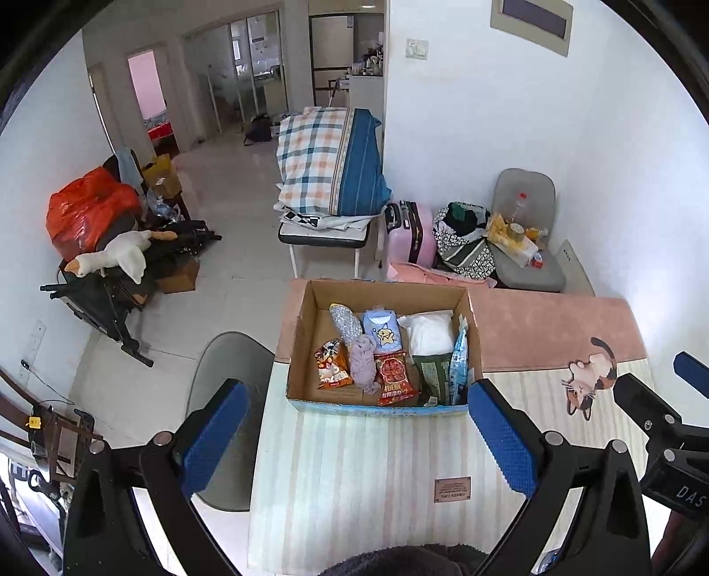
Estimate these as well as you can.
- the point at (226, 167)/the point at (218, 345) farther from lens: point at (226, 167)
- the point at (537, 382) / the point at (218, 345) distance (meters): 0.7
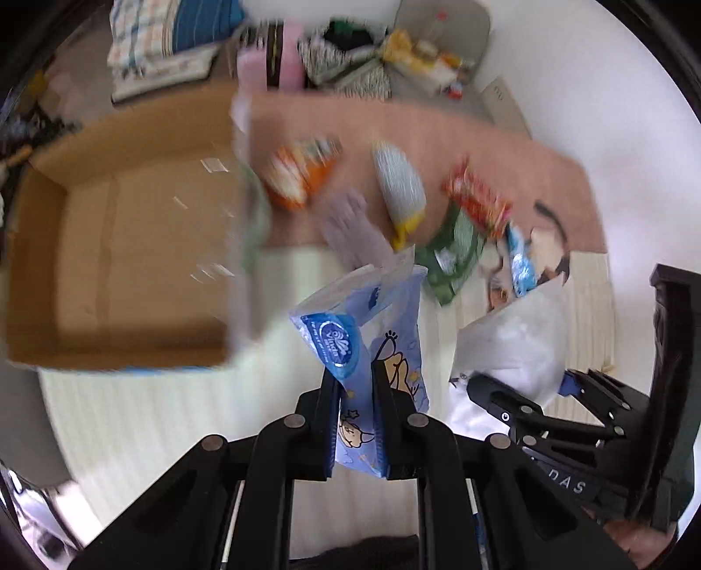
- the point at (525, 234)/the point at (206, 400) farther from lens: point at (525, 234)
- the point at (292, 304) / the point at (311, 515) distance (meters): 0.3
